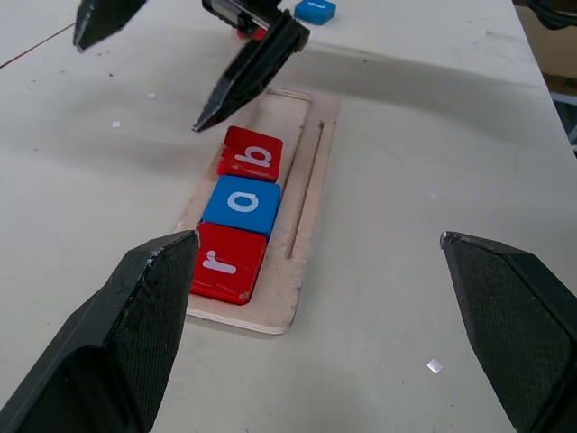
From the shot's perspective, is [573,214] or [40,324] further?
[573,214]

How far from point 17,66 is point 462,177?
30.0 cm

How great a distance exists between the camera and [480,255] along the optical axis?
0.082m

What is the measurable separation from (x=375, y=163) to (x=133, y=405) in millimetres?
177

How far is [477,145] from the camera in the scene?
230 mm

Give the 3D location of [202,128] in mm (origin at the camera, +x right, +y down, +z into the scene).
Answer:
(-45, -48, 182)

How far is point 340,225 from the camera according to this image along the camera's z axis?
0.175m

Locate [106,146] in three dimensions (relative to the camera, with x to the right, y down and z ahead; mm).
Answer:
(-100, -41, 191)

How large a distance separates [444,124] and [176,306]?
0.730 ft

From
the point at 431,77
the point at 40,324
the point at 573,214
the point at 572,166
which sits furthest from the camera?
the point at 431,77

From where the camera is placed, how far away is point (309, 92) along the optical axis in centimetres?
24.3

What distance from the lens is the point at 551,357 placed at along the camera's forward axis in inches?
2.41

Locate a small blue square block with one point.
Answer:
(315, 10)

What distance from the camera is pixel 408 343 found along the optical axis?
141 mm

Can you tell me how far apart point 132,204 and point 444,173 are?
0.568ft

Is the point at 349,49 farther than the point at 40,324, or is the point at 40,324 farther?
the point at 349,49

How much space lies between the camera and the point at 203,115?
0.178 meters

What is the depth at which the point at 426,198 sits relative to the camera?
19.4 centimetres
